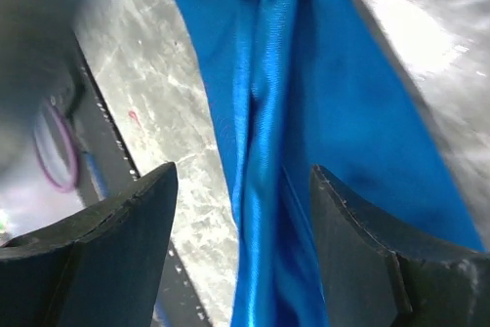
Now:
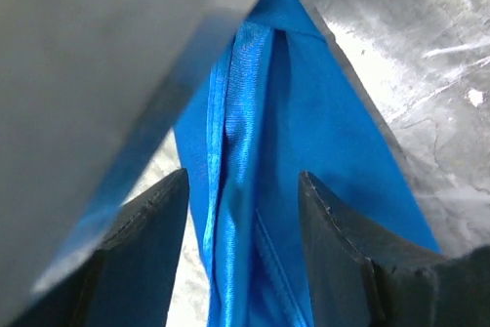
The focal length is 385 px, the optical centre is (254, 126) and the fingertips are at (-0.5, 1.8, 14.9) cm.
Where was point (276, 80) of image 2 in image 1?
[302, 41]
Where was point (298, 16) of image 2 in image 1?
out of view
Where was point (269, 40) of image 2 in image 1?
[293, 0]
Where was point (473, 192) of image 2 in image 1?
out of view
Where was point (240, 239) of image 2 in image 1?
[266, 200]
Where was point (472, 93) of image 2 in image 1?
out of view
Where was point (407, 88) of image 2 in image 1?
[434, 42]
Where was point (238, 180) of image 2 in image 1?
[264, 142]
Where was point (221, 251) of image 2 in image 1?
[248, 210]
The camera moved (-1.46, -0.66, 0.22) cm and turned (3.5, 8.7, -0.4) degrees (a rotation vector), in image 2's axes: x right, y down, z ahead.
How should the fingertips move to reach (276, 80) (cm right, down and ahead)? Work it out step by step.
Match in image 1: (302, 41)
Lens distortion: small
Without the rotation = (302, 41) rotated by (-3.5, -8.7, 0.4) degrees = (244, 66)
Disparity in x = 244 − 276 = -32 px
Pixels from centre = 244 − 254 = -10 px
Depth = (focal length × move right − pixels from centre × move ahead) / disparity = (385 × (-1.46) − (-10) × 0.22) / (-32) = (-562.1 − (-2.2)) / (-32) = -559.9 / (-32) = 17.5 cm
Right of the camera = (x − centre x) × depth / focal length = (276 − 254) × 17.5 / 385 = 1.0 cm
Down from the camera = (y − centre y) × depth / focal length = (80 − 126) × 17.5 / 385 = -2.1 cm
From the fingertips = (right, down, depth) − fingertips = (1.0, -2.1, 17.5) − (-0.5, 1.8, 14.9) = (1.5, -3.9, 2.6) cm
If I closed now, would that point be between the fingertips? no
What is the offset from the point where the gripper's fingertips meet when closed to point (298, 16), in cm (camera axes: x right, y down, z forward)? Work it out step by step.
Match in image 1: out of view, so can't triangulate
Depth ≈ 15.9 cm
Right of the camera = (x − centre x) × depth / focal length = (298 − 254) × 15.9 / 385 = 1.8 cm
Down from the camera = (y − centre y) × depth / focal length = (16 − 126) × 15.9 / 385 = -4.5 cm
From the fingertips = (right, down, depth) − fingertips = (1.8, -4.5, 15.9) − (-0.5, 1.8, 14.9) = (2.3, -6.3, 1.0) cm
If I closed now, would that point be between the fingertips? no
